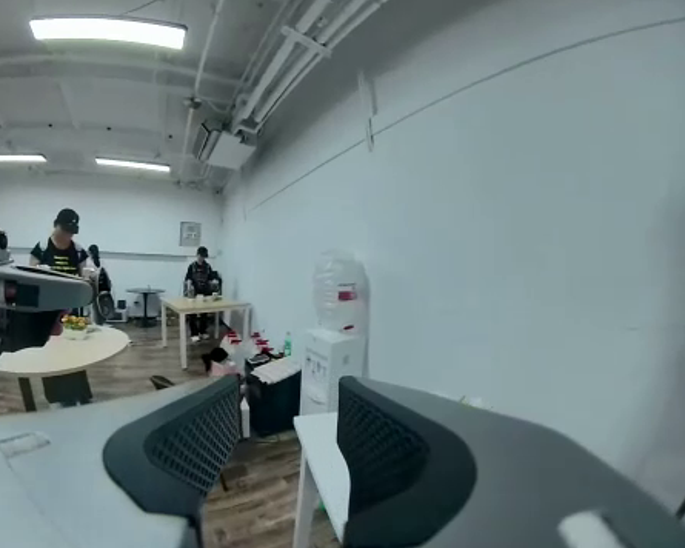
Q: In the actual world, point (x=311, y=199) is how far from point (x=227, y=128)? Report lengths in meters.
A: Approximately 1.551 meters
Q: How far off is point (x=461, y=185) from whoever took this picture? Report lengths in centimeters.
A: Approximately 102.4 centimeters
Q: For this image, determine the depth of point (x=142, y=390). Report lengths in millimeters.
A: Approximately 1571 millimeters
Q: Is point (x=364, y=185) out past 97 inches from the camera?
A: Nope
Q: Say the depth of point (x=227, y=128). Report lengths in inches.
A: Approximately 88.5 inches
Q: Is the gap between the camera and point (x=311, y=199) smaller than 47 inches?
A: Nope
